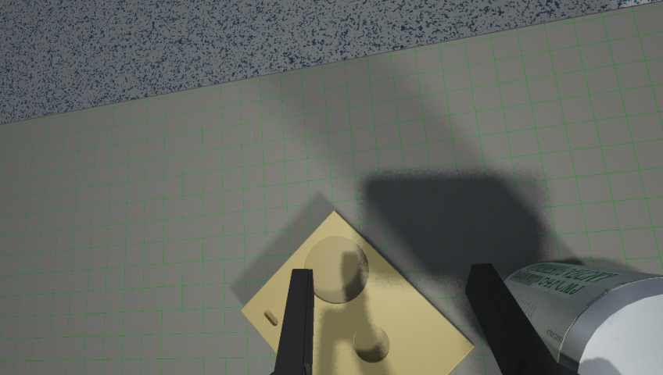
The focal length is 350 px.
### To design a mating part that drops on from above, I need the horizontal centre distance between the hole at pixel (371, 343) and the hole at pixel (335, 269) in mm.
50

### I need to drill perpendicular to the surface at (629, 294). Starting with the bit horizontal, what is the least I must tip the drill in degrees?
45

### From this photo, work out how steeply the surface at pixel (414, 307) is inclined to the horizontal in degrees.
0

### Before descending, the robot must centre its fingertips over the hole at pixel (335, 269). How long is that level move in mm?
41

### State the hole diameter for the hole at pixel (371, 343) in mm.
23

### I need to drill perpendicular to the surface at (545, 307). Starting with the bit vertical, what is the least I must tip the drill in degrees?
90

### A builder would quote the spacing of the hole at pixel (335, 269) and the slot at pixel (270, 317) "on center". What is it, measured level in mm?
55

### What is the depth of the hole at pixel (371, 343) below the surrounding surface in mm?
4

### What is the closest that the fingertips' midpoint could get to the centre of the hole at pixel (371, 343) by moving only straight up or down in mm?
51

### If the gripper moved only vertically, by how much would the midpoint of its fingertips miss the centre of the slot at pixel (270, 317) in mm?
93

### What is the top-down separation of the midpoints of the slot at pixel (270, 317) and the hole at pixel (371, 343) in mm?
68

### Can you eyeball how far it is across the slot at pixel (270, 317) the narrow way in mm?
5

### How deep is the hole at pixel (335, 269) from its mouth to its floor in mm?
4

